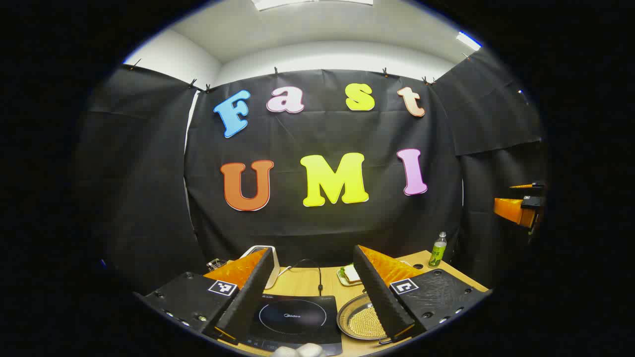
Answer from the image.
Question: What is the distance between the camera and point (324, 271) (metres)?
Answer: 0.634 m

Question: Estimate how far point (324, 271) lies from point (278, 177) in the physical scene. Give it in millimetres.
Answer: 582 mm

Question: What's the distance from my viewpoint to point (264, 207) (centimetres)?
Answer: 77.6 cm

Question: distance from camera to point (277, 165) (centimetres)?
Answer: 79.8 cm

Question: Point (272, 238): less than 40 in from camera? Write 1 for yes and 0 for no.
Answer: 1

